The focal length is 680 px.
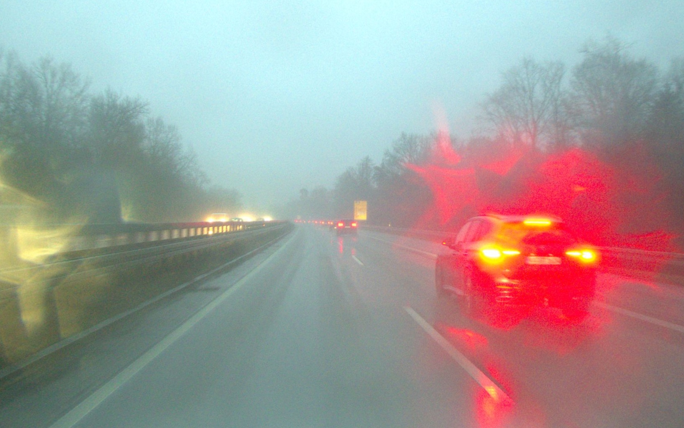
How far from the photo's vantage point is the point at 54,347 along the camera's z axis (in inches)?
296

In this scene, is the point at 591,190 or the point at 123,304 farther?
the point at 123,304

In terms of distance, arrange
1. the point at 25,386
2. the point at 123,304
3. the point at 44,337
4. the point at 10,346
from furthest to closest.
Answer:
the point at 123,304 > the point at 44,337 > the point at 10,346 > the point at 25,386

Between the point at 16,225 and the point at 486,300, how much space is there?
6.21 m

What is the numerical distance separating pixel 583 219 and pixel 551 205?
1.46ft

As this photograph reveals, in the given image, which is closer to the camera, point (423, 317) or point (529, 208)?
point (529, 208)

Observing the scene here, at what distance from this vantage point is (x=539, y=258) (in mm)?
8993

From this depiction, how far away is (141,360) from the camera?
7.23 meters

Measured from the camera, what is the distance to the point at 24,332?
766 cm

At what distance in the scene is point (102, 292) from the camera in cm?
1217

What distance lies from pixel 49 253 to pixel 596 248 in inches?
295

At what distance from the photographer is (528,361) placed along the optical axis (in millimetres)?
7715

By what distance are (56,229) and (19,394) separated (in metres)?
3.90

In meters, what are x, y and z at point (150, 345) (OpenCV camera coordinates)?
(-2.31, 1.52, 8.15)

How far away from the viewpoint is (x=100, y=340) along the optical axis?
862cm

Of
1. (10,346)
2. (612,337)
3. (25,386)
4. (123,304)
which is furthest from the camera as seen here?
(123,304)

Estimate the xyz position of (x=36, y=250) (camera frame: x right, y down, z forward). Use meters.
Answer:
(-4.31, 0.49, 9.51)

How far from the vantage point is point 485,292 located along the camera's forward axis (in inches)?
354

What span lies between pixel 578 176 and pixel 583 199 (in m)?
0.31

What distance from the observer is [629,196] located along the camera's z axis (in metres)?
8.89

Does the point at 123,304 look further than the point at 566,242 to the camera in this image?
Yes

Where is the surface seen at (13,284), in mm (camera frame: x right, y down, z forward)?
(-3931, 805, 8054)

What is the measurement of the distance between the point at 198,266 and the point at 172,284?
14.9ft
